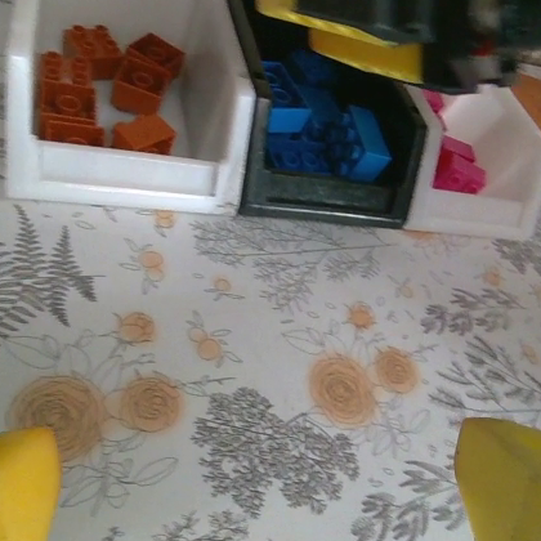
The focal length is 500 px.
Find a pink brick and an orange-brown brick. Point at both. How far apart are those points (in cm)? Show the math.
Pink brick: at (463, 177), depth ≈ 39.5 cm
Orange-brown brick: at (147, 134), depth ≈ 29.0 cm
Difference across the image ≈ 22.8 cm
Depth difference = 39.5 - 29.0 = 10.5 cm
Total distance = sqrt(difference across the image^2 + depth difference^2) = sqrt(22.8^2 + 10.5^2) = 25.1 cm
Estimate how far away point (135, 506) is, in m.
0.207
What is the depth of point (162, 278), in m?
0.277
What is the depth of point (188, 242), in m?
0.298
